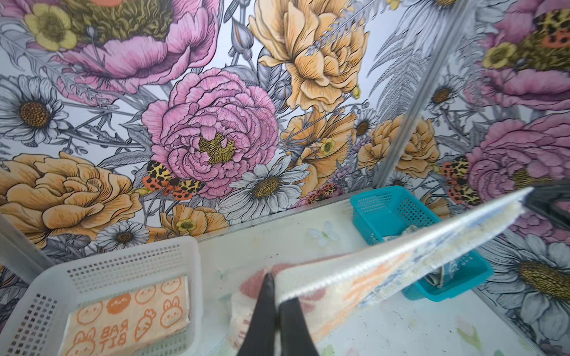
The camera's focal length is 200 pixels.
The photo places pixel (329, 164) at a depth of 0.765 metres.
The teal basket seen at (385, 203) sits 0.807 metres from the camera.
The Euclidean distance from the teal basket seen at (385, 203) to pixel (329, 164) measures 0.281 metres.
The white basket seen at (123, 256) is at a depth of 0.514 metres.
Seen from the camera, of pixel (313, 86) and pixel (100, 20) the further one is pixel (313, 86).
